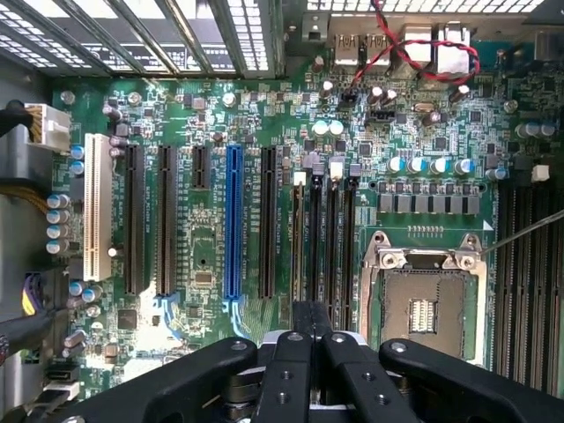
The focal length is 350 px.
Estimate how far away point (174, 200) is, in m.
0.21
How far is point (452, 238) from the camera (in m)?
0.21
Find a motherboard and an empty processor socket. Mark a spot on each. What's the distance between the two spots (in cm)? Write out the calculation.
Motherboard: pixel (219, 122), depth ≈ 21.4 cm
Empty processor socket: pixel (423, 308), depth ≈ 21.1 cm
Offset across the image ≈ 16.9 cm
Depth offset = 21.4 − 21.1 = 0.3 cm
Total distance = √(offset across the image² + depth offset²) = √(16.9² + 0.3²) = 16.9 cm
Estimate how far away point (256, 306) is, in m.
0.21
